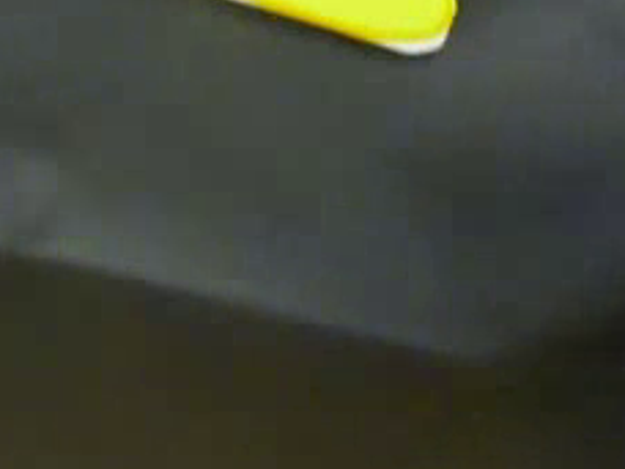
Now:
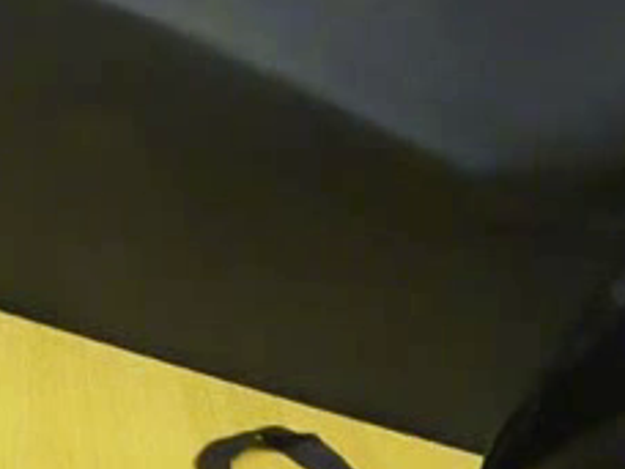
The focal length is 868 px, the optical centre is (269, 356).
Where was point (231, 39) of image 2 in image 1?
[264, 287]
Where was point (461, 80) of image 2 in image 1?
[462, 281]
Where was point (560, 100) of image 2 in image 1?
[550, 277]
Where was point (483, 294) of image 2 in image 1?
[513, 446]
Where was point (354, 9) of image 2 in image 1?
[362, 242]
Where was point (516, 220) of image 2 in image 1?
[530, 383]
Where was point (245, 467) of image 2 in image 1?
out of view
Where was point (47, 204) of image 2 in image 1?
[138, 437]
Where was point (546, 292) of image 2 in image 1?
[567, 434]
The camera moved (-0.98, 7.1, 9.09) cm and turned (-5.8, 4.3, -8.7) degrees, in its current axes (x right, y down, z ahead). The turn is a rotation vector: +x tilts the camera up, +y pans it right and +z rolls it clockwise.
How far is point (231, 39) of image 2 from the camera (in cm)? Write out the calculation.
Same point in image 1: (264, 287)
Lens distortion: too large to triangulate
Depth by eye ≈ 37.0 cm
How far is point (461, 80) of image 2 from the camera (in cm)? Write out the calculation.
Same point in image 1: (462, 281)
Lens distortion: too large to triangulate
Depth by eye ≈ 40.6 cm
